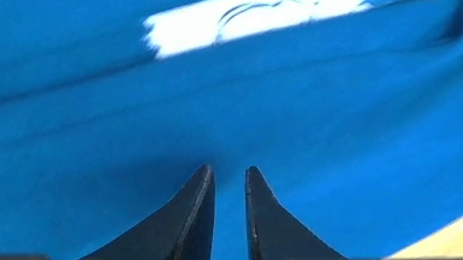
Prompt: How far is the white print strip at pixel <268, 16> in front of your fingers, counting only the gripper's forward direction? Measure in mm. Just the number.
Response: 47

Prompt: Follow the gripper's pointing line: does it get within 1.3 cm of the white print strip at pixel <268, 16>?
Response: No.

